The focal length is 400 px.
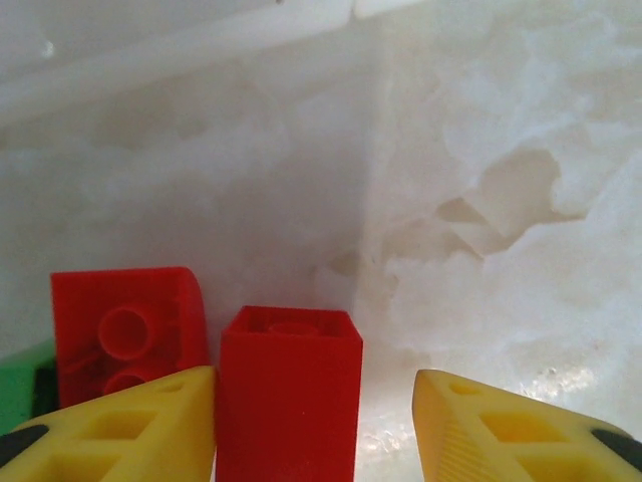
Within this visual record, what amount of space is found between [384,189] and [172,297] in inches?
2.63

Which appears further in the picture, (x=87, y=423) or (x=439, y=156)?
(x=439, y=156)

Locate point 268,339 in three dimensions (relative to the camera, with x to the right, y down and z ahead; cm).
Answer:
(-1.0, 2.0, 8.4)

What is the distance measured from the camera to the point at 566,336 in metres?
0.122

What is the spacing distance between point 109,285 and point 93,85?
0.204 feet

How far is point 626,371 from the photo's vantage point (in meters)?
0.123

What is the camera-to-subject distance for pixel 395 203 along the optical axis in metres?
0.119

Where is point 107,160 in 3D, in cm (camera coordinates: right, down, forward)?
(-6.1, -2.5, 11.6)

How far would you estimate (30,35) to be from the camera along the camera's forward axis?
0.113 metres

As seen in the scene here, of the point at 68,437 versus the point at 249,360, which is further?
the point at 249,360

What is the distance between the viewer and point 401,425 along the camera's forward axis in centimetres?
12.1

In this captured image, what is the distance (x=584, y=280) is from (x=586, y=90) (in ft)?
0.191

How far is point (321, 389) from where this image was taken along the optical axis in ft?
0.278

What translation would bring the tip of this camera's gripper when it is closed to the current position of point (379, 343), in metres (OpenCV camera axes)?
(0.019, -0.004, 0.026)

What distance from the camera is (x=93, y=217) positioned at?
116mm

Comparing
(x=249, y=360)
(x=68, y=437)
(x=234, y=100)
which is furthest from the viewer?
(x=234, y=100)

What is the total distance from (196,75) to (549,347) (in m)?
0.135

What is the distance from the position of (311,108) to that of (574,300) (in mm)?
100

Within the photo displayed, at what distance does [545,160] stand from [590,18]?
45 mm

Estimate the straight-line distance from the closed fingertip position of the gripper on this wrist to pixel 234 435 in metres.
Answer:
0.021

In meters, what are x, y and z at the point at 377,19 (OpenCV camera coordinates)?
(0.019, -0.067, 0.117)

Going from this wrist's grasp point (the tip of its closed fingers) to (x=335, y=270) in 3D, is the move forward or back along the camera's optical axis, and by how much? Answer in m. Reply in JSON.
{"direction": "forward", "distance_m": 0.025}

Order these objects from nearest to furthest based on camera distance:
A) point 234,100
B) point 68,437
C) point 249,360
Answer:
point 68,437, point 249,360, point 234,100

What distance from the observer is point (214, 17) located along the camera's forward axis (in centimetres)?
11.5

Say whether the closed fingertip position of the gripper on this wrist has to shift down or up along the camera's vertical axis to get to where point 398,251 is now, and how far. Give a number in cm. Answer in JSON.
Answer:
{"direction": "up", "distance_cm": 3.2}

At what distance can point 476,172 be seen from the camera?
0.119 meters
